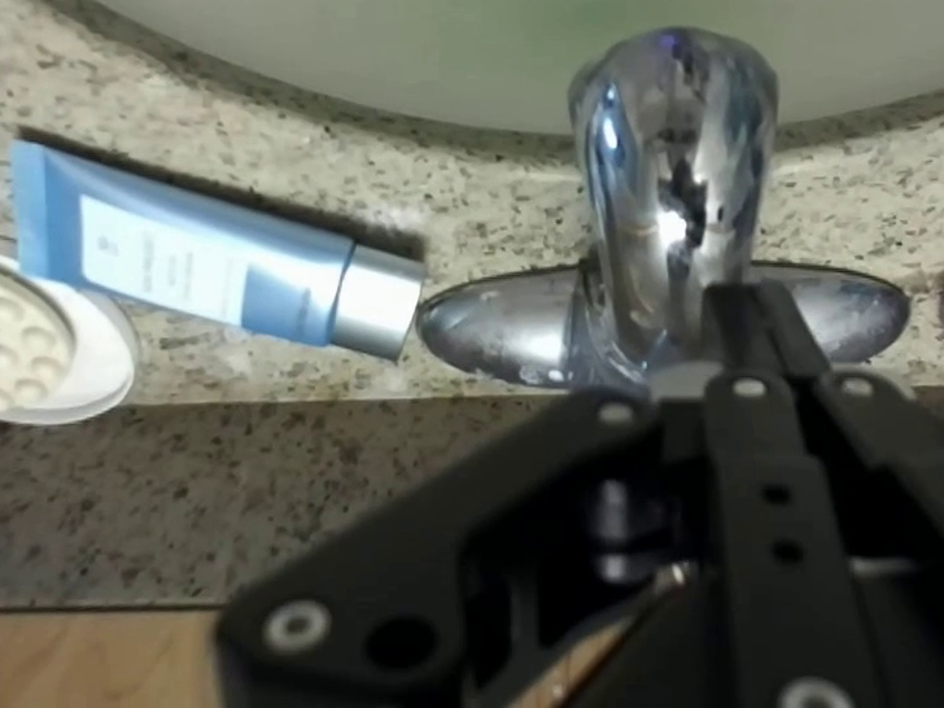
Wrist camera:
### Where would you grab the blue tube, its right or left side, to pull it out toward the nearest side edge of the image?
left

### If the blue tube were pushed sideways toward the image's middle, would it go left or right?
right

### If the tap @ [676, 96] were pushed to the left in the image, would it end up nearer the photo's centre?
yes

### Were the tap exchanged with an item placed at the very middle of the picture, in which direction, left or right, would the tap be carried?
left

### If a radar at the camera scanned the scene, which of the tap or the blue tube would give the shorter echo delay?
the tap

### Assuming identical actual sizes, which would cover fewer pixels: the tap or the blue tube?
the blue tube

